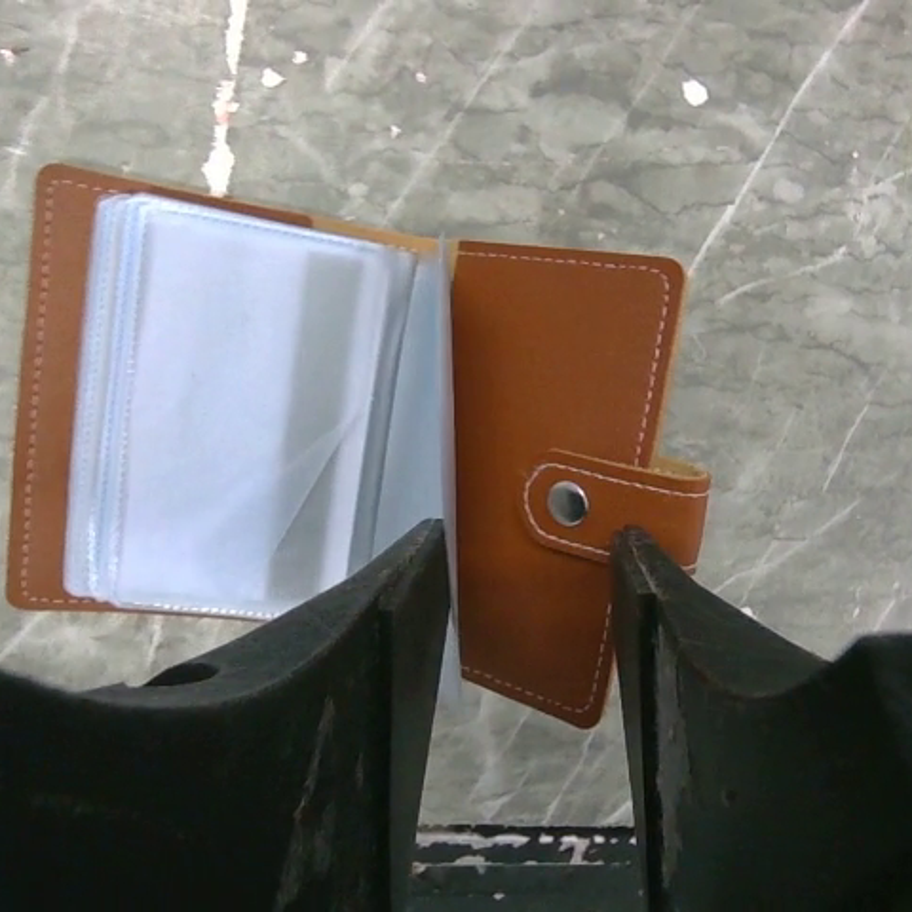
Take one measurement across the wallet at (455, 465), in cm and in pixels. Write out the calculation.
Physical size ≈ 15.2 cm
Edges: (20, 398), (705, 505)
Apparent size = sqrt((705 - 20)^2 + (505 - 398)^2) = 693 px
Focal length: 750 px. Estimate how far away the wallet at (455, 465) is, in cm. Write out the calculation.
Depth = focal length * physical size / apparent size = 750 * 15.2 / 693 = 16.5 cm
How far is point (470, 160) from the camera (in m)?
0.19
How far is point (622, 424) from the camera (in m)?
0.15
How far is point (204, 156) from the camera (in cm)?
17.6
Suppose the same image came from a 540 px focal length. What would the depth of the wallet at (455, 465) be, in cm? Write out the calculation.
Depth = focal length * physical size / apparent size = 540 * 15.2 / 693 = 11.8 cm
